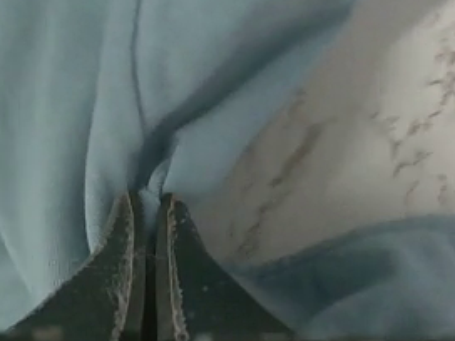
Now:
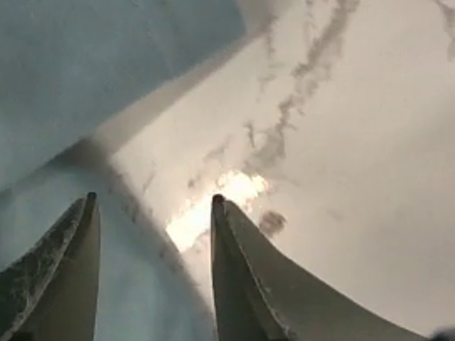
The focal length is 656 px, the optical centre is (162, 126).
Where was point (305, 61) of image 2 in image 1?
[279, 174]
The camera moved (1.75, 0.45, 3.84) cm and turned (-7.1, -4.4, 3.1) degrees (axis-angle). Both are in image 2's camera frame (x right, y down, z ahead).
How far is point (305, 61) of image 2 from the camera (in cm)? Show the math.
In image 1: (279, 174)
Lens distortion: small
Corrected for the turn = (279, 174) rotated by (7.1, 4.4, -3.1) degrees = (332, 85)
Disparity in x = 332 − 305 = 27 px
Pixels from centre = 332 − 162 = 170 px
Depth = (focal length × move right − pixels from centre × move ahead) / disparity = (656 × 1.75 − 170 × 3.84) / 27 = (1148 − 652.8) / 27 = 495.2 / 27 = 18.3 cm
